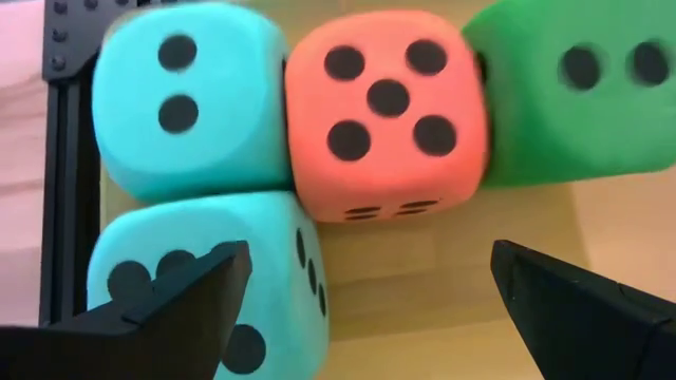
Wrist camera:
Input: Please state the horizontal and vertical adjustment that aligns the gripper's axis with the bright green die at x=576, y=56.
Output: The move is 74 millimeters to the right and 60 millimeters up.
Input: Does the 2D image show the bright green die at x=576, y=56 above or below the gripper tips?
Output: The bright green die at x=576, y=56 appears above the gripper tips in the 2D image.
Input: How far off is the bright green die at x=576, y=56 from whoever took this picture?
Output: 121 millimeters from the camera.
